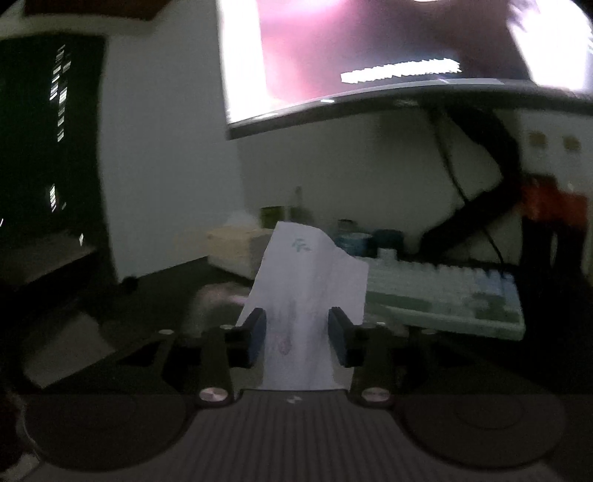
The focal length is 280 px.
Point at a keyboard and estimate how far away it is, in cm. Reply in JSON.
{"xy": [443, 298], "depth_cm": 29.5}
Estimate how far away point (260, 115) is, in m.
0.409
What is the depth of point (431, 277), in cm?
35.0
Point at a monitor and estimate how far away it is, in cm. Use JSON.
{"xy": [297, 60], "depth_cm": 34.3}
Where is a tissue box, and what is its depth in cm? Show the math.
Position in the image: (235, 250)
Endpoints: (226, 270), (241, 227)
Size in pixels = √((241 − 226)² + (270 − 227)²) = 46 px
Real size ≈ 8.9 cm
Depth = focal length × real size / size in pixels = 280 × 8.9 / 46 = 54.2 cm
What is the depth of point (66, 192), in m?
0.927
